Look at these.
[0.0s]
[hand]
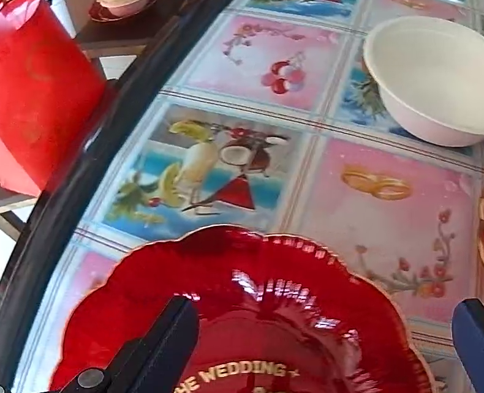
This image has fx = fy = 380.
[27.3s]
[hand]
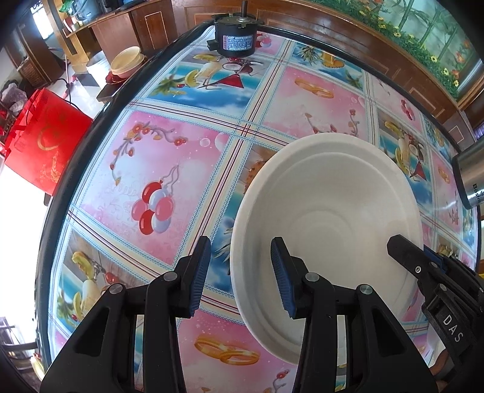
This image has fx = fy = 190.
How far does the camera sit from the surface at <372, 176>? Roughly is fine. 12 centimeters
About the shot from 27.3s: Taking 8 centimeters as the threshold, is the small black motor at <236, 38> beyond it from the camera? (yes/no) yes
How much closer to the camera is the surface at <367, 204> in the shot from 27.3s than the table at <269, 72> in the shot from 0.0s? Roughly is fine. 21 centimeters
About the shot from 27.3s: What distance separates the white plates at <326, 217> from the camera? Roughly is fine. 14 centimeters
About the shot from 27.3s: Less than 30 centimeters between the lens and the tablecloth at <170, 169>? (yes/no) yes
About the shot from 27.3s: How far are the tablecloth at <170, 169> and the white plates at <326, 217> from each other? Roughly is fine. 14 centimeters
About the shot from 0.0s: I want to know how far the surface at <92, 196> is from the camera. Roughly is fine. 29 centimeters
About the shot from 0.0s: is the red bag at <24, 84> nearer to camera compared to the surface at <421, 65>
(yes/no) no
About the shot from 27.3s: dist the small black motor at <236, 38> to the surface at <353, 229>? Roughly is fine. 26 centimeters
